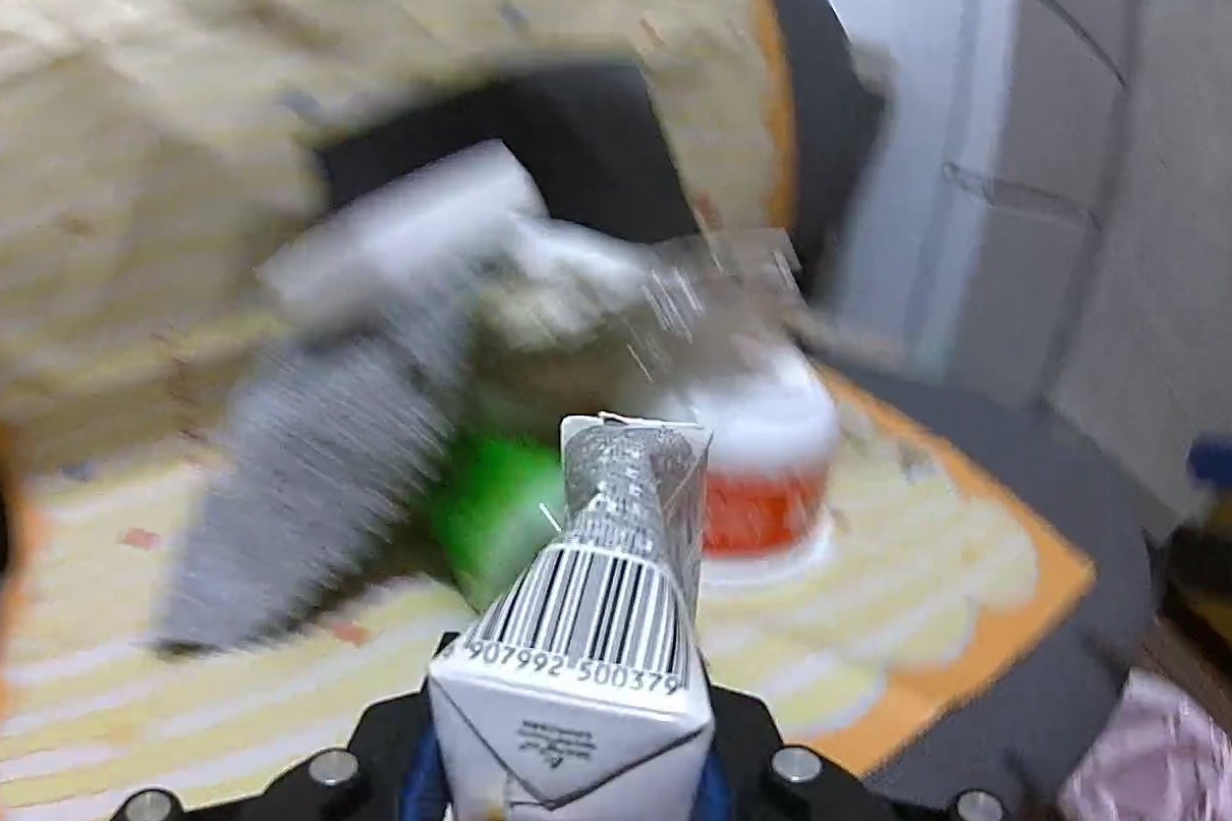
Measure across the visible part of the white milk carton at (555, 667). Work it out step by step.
True size ≈ 3.9 cm
Opposite edges: (432, 660), (707, 676)
Apparent size = sqrt((707 - 432)^2 + (676 - 660)^2) = 275 px
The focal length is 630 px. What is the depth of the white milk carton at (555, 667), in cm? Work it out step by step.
Depth = focal length * true size / apparent size = 630 * 3.9 / 275 = 8.9 cm
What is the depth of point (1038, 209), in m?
0.571
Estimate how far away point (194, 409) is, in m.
0.333
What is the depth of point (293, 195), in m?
0.291
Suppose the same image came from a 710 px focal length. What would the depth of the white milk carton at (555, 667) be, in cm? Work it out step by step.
Depth = focal length * true size / apparent size = 710 * 3.9 / 275 = 10.1 cm
